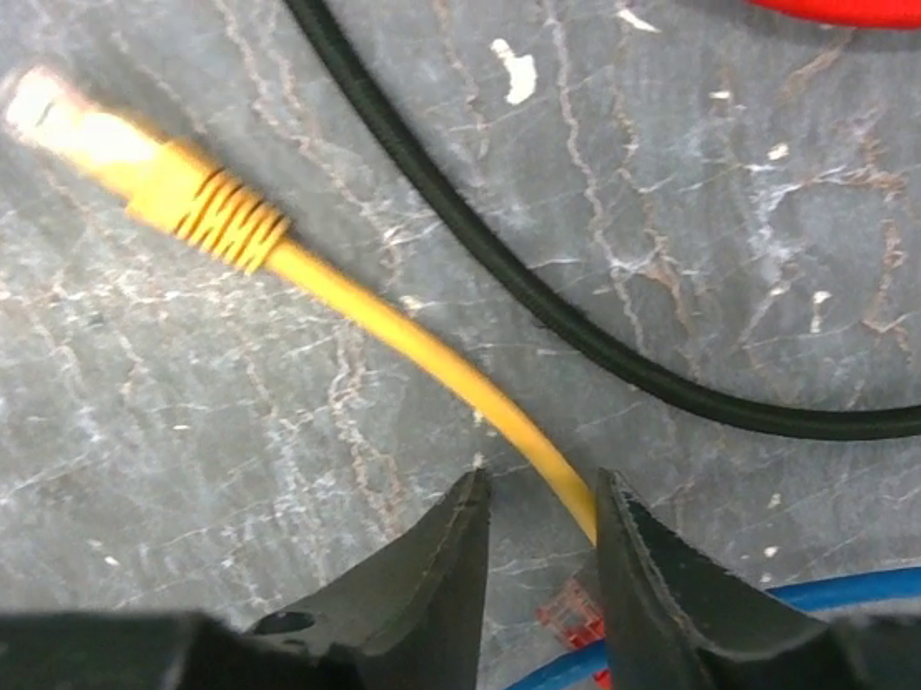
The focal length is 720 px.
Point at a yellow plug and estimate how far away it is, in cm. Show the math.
Location: (190, 200)
Endpoints: (11, 76), (576, 472)
Size in the image = sqrt((576 - 11)^2 + (472 - 76)^2) = 690 px
Real size: about 12.1 cm
Distance = focal length * real size / size in the image = 720 * 12.1 / 690 = 12.6 cm
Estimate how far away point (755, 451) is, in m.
0.161
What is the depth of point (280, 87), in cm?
12.3
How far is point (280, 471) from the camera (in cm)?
14.6
